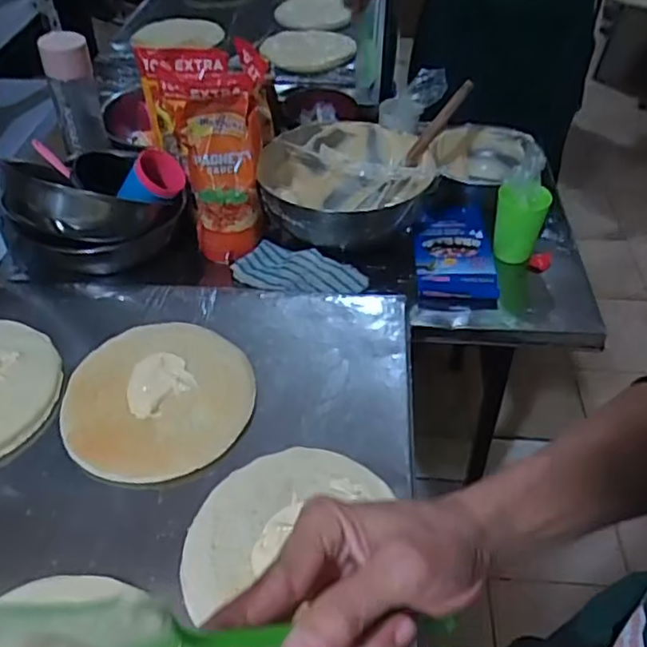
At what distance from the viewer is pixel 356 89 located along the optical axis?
1.277m

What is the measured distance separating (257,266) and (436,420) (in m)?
0.906

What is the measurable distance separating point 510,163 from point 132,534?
87.1 centimetres

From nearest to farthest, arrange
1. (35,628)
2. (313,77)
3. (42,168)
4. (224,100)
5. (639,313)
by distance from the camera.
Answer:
(35,628) < (224,100) < (42,168) < (313,77) < (639,313)

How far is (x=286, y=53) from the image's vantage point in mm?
1340

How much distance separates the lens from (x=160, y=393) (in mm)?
673

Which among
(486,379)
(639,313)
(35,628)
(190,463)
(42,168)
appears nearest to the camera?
(35,628)

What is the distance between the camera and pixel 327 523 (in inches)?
10.82

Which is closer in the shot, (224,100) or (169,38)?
(224,100)

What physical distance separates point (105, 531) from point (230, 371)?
210 mm

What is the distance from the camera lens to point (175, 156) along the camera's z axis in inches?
39.89

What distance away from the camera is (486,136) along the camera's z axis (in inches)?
44.59

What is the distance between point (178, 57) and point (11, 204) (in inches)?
13.17

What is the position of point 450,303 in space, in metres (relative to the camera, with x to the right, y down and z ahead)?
(0.183, -0.029, 0.910)

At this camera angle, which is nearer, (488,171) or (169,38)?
(488,171)

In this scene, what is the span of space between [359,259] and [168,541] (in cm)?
50.7

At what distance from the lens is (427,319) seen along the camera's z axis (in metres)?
0.872

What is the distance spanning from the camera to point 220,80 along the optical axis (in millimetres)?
896

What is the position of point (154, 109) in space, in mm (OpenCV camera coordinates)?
(-265, -335, 987)

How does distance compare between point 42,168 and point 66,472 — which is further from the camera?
point 42,168

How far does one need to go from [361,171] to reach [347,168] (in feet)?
0.075

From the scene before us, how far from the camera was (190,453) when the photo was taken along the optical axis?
64.0 cm

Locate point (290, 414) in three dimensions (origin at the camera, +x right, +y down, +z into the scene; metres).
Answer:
(-0.036, 0.098, 0.677)
